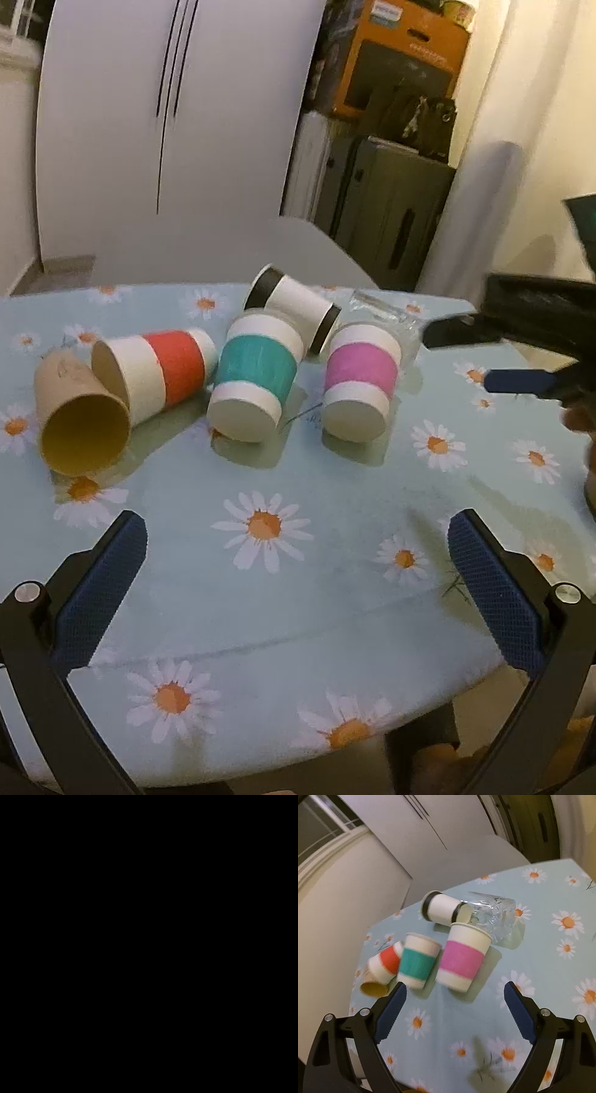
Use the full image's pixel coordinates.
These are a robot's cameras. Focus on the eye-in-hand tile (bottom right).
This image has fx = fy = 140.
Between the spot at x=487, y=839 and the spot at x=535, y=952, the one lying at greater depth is the spot at x=487, y=839.
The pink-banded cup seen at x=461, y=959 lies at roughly 19.2cm from the camera.
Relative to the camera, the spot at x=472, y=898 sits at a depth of 22.5cm.
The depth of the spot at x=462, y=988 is 19.2cm.
